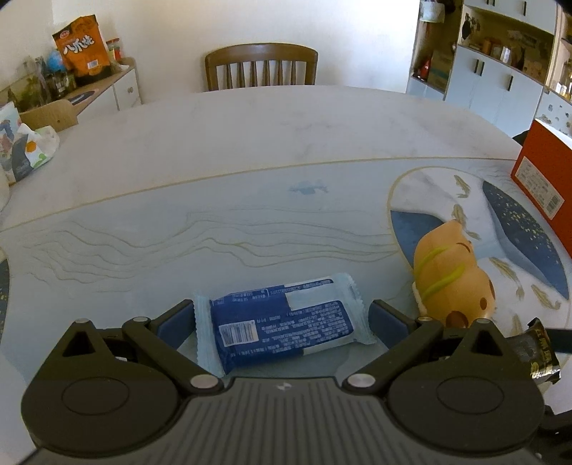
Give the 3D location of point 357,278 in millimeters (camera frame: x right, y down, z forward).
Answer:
(51, 27, 180)

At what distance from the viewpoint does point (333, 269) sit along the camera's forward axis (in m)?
0.184

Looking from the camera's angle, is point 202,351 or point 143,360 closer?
point 143,360

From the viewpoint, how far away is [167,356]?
0.231 ft

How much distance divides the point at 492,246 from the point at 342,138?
22.2 centimetres

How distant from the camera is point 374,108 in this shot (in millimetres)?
419

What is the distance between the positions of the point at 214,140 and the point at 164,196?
0.378 feet

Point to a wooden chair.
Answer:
(261,53)

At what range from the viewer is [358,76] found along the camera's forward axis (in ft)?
3.546

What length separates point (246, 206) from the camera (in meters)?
0.227

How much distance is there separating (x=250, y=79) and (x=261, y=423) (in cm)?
118.1

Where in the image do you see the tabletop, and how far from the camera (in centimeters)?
[250,143], 30.4 centimeters

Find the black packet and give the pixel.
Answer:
(536,354)

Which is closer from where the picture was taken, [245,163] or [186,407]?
[186,407]

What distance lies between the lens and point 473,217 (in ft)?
0.754

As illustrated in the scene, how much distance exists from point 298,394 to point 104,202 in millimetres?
266

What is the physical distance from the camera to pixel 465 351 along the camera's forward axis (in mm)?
64

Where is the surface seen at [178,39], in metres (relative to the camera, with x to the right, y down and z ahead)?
(-0.415, -0.785, 0.780)

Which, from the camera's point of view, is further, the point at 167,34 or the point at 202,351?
the point at 167,34

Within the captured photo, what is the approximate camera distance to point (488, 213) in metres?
0.237

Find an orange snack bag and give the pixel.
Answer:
(82,45)
